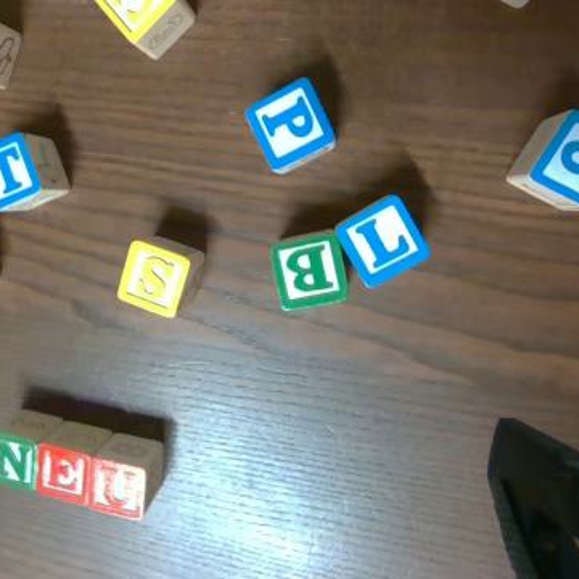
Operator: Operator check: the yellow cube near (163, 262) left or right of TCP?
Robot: Going by the photo, left.
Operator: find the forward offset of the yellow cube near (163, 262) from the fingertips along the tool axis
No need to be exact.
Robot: 15 cm ahead.
